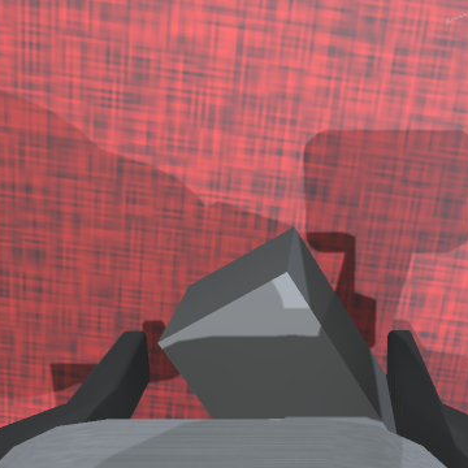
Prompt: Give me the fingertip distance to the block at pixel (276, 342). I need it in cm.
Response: roughly 2.1 cm

